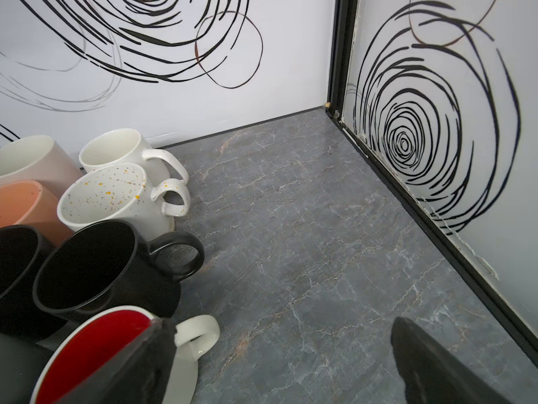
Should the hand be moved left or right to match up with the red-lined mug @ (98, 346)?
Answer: Going by the photo, left.
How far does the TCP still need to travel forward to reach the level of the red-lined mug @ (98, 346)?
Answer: I'd say 5.8 cm.
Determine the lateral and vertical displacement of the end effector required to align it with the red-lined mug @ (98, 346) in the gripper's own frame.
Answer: Shift 15.5 cm to the left and 10.1 cm down.
